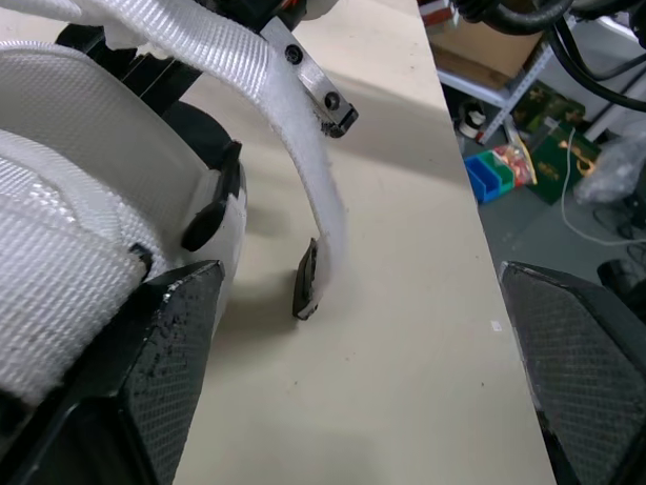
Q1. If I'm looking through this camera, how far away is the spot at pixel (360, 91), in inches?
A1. 10.1 in.

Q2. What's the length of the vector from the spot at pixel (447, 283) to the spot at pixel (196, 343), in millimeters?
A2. 124 mm.

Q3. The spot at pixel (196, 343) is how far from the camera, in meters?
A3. 0.082 m.

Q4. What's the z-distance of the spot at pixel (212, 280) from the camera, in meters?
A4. 0.094 m.

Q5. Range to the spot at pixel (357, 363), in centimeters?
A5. 13.7 cm.

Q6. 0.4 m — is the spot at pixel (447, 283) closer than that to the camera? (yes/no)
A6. Yes.

